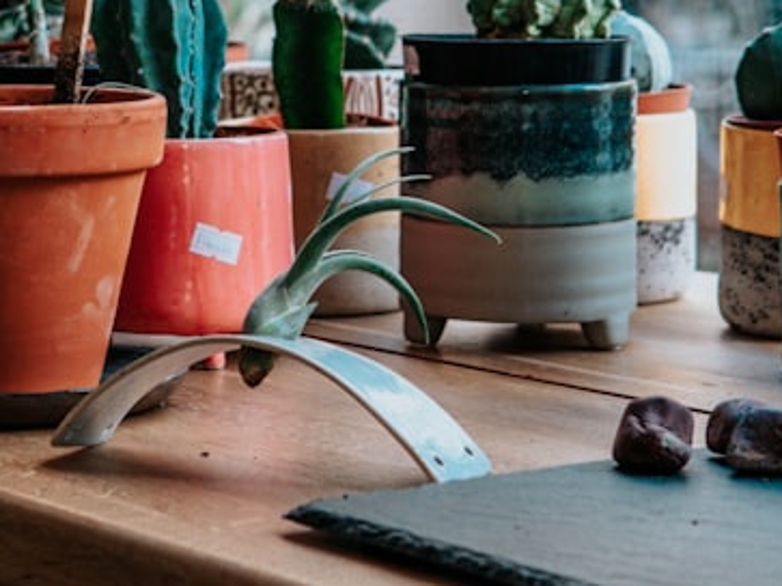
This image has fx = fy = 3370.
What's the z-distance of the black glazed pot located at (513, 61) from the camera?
1.68 m

